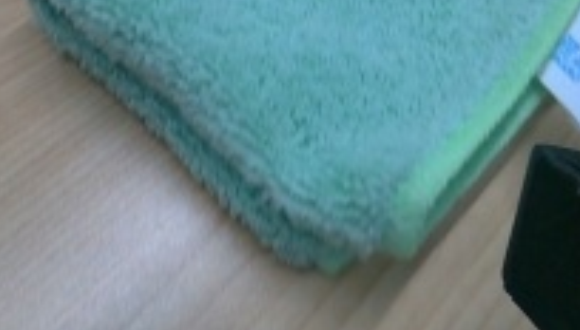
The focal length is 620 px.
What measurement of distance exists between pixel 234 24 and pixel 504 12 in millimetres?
72

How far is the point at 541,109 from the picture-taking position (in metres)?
0.193

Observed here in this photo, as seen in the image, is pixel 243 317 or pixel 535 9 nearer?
pixel 243 317

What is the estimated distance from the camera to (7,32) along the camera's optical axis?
17.3 centimetres

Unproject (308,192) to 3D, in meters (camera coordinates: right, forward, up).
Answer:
(0.003, 0.143, -0.006)

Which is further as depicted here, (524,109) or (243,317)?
(524,109)

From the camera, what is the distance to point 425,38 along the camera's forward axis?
0.171m

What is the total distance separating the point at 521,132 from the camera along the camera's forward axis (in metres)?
0.188

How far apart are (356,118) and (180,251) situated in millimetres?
54

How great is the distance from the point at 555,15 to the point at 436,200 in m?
0.060

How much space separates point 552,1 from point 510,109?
36mm

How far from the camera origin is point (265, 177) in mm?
146

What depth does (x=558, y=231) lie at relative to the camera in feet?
0.282

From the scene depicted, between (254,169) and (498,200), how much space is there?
0.069 m

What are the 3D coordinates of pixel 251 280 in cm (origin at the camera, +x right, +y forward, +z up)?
(-1.0, 15.2, -2.8)

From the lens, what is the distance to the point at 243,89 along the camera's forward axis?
15.2 cm

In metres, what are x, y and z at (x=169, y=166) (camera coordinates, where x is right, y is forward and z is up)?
(-0.032, 0.162, 0.000)

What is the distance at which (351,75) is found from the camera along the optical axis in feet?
0.527

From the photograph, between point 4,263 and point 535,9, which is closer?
point 4,263

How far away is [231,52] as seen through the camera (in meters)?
0.156

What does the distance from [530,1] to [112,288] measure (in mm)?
133
